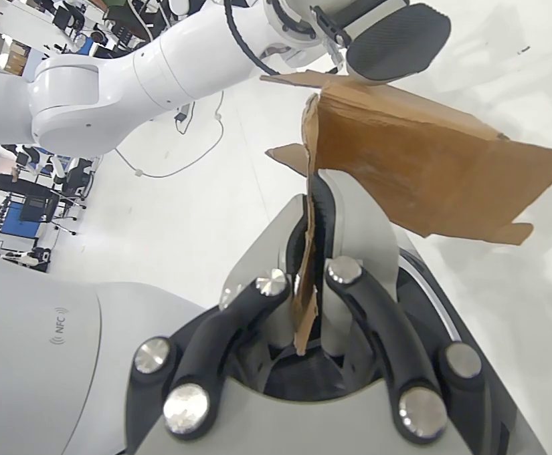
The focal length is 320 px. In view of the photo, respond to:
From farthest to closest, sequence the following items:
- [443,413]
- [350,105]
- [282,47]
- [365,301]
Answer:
[282,47] → [350,105] → [365,301] → [443,413]

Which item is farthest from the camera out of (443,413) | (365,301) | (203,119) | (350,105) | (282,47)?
(203,119)

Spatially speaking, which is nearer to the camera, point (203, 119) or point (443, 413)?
point (443, 413)

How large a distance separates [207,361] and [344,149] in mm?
114

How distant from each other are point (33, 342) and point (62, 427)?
3.07 inches

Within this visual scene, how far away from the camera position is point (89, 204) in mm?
4092

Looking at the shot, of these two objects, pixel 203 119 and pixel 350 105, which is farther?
pixel 203 119

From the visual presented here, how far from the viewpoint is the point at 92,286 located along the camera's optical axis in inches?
15.55

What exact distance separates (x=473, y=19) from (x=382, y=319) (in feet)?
1.367

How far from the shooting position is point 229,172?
1811mm

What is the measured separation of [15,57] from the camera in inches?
185.42

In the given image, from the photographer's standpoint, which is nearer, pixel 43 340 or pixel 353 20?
pixel 353 20

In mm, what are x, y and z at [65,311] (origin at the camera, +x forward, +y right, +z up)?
(334, -206, -83)

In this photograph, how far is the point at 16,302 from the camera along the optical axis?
310 millimetres

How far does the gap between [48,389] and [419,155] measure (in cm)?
34.9

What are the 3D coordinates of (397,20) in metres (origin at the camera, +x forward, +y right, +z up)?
(0.161, 0.068, 0.114)

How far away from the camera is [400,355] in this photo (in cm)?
6.7

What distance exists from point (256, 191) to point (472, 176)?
1443 millimetres

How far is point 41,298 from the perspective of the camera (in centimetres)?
33.0

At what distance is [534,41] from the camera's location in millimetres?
274

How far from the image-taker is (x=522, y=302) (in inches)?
9.79

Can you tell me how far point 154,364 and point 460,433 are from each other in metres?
0.062

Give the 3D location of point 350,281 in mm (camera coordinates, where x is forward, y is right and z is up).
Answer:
(82, 20, -14)
